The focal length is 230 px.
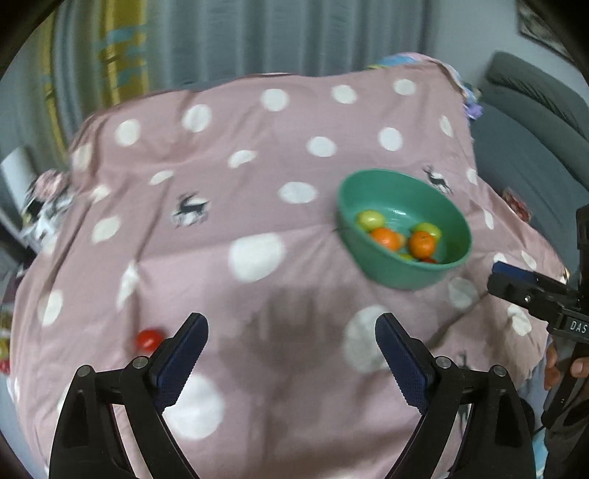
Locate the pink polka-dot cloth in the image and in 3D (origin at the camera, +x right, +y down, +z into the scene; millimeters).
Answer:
[258, 184], at (-66, -130, 425)

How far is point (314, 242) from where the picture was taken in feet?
0.951

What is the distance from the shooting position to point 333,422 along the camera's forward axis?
0.168 m

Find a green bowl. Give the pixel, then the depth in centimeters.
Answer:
[398, 273], 23.8 centimeters

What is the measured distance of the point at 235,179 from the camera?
438 millimetres

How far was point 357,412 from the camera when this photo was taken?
0.171m

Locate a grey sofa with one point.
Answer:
[534,147]

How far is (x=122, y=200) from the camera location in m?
0.384

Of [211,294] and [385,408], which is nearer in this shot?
[385,408]

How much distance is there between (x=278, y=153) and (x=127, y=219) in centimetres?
36.1

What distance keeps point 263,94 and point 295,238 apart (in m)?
0.435

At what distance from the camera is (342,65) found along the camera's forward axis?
0.788m

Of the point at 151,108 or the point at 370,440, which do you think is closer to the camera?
the point at 370,440

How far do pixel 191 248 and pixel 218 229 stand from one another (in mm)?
71

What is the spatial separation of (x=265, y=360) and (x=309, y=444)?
0.100m

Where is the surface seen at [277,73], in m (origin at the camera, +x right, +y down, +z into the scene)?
(-0.040, -0.488, 0.480)

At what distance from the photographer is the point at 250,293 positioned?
0.854ft

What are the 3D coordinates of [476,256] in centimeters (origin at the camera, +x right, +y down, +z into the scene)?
(35.0, 0.9, 32.6)

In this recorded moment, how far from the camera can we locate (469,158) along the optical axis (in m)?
0.507

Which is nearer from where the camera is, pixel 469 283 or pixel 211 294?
pixel 211 294
